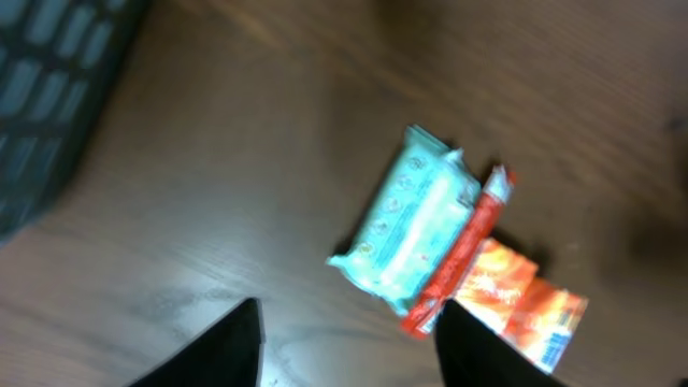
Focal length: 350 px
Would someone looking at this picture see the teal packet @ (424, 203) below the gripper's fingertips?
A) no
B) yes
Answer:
A
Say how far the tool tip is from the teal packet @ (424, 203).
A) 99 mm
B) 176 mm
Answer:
B
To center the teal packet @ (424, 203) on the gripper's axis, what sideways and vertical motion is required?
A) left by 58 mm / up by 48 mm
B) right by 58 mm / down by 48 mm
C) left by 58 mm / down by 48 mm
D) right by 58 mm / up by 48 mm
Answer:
B
